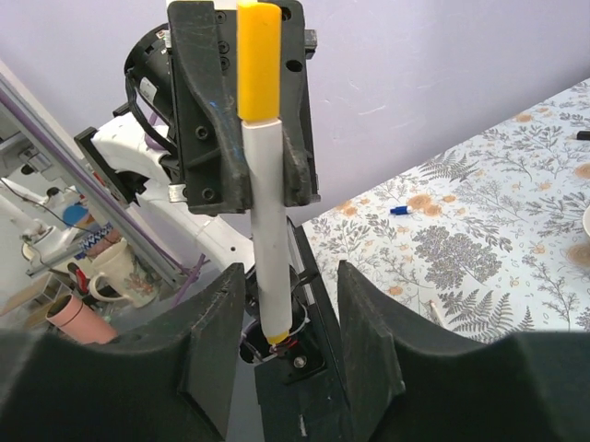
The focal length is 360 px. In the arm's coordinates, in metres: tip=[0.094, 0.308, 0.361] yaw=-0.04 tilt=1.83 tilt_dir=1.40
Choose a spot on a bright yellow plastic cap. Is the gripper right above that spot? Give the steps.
Bright yellow plastic cap: pixel (259, 18)
Going straight down, the gripper lands at: (291, 271)
Offset right in the picture ≈ 0.033 m, ignoring height (the point only appears left of the landing spot because of the viewpoint)
Offset up in the picture ≈ -0.006 m, ignoring height (the point only appears above the landing spot because of the viewpoint)
Picture right, in the arm's axes = (cos(yaw), sin(yaw)) = (cos(-0.04), sin(-0.04)) = (0.999, -0.040)
Picture up, in the arm's axes = (-sin(yaw), cos(yaw)) = (0.040, 0.999)
Move = offset right × picture right + offset up × picture up = 0.033 × (0.999, -0.040) + (-0.006) × (0.040, 0.999) = (0.033, -0.007) m
New position = tip + move = (0.094, 0.308) + (0.033, -0.007) = (0.127, 0.301) m
Length of the move = √(0.033² + (-0.007)²) = 0.034 m
Lined up (within 0.02 m)? 0.034 ≥ 0.02, so no
